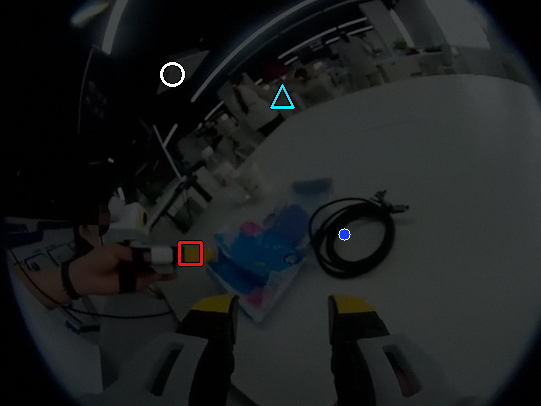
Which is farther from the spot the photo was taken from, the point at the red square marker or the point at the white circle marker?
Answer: The point at the white circle marker.
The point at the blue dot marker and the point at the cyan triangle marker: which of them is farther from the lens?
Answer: The point at the cyan triangle marker.
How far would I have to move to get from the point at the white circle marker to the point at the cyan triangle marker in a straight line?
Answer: 212.5 centimetres.
